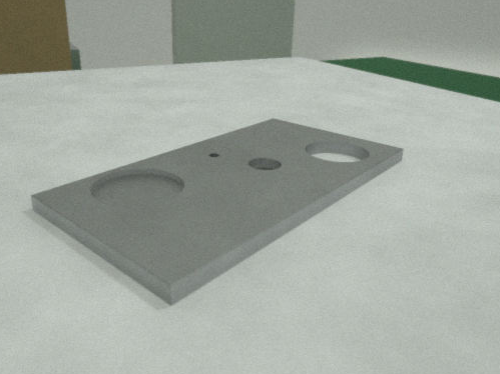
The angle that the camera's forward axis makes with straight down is 66 degrees.
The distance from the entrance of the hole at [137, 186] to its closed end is 0.3 cm.
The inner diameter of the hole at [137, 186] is 4.9 cm.
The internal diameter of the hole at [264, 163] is 2.0 cm.
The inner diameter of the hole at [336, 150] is 4.0 cm.
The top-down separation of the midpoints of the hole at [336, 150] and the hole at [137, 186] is 13.4 cm.
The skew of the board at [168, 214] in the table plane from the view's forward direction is 38 degrees.
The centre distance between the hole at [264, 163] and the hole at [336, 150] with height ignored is 5.5 cm.
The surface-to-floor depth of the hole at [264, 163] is 0.6 cm.
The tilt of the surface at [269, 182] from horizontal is 0 degrees.
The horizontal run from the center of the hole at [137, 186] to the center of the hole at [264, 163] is 7.9 cm.
